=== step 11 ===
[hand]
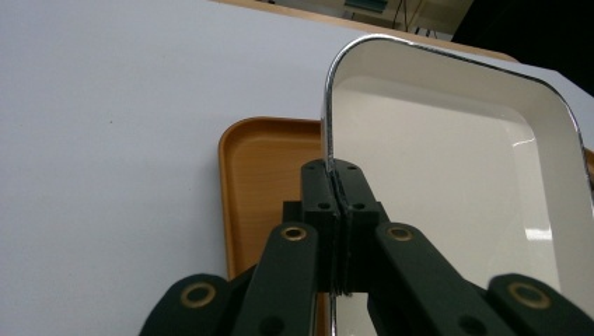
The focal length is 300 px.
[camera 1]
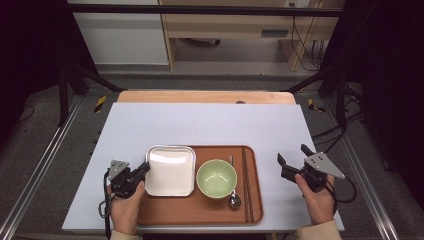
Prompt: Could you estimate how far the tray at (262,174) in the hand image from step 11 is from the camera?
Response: 187 mm.

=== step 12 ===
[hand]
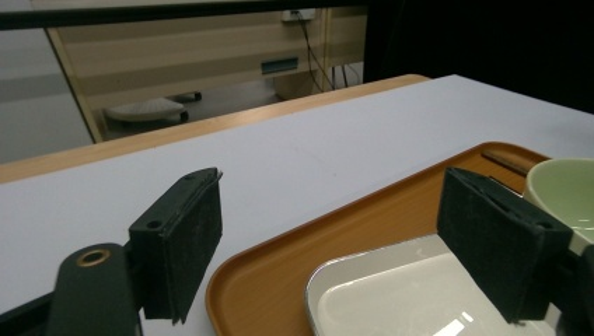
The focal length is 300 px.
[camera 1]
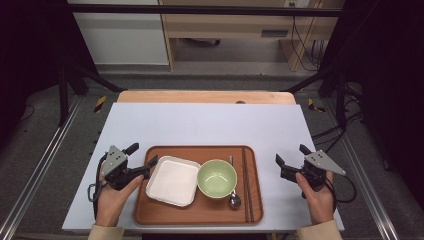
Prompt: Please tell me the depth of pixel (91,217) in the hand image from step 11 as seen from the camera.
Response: 142 mm.

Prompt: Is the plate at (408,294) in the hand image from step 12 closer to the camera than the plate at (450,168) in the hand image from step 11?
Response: No.

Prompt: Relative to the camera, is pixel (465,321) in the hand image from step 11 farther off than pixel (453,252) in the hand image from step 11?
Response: No.

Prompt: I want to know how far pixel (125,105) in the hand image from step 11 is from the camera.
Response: 199 mm.

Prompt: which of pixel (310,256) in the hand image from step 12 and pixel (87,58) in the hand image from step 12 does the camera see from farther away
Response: Pixel (87,58) in the hand image from step 12.

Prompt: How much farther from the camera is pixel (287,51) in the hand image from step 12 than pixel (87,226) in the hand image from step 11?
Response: 1373 mm.

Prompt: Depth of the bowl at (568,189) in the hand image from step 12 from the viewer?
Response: 234 mm.

